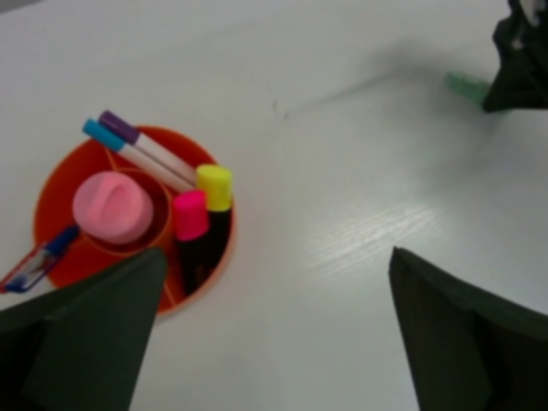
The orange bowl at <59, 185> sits 31 cm from the camera.
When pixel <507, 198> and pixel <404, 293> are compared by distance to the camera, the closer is pixel <404, 293>.
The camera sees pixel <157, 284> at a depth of 15 cm.
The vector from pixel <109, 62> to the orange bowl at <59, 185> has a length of 19 cm.
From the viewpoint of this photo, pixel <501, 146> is 43 cm away.
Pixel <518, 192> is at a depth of 41 cm.
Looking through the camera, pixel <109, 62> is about 43 cm away.
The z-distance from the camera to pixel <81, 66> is 43 cm.
